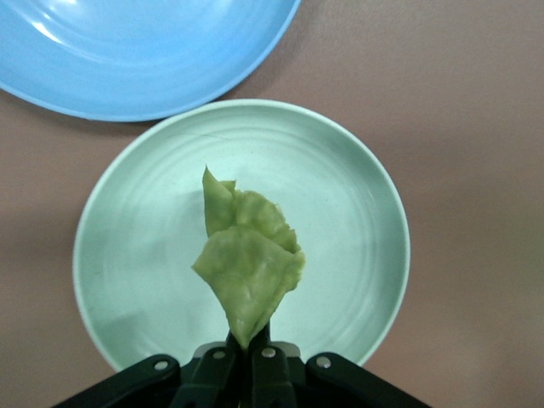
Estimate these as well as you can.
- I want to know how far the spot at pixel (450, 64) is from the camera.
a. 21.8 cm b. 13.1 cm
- a.
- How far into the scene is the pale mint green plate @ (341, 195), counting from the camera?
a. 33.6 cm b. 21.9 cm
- b.
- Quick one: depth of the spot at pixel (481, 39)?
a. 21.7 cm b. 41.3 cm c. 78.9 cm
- a.
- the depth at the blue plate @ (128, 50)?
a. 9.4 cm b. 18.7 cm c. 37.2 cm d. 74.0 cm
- b.
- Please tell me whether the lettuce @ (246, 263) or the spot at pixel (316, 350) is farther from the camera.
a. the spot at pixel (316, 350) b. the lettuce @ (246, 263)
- a.
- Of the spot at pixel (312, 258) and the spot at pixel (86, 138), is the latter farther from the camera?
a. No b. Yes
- a.
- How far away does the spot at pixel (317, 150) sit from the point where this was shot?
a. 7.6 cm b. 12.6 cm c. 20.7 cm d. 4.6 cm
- c.
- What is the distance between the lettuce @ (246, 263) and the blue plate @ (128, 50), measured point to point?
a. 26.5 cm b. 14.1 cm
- b.
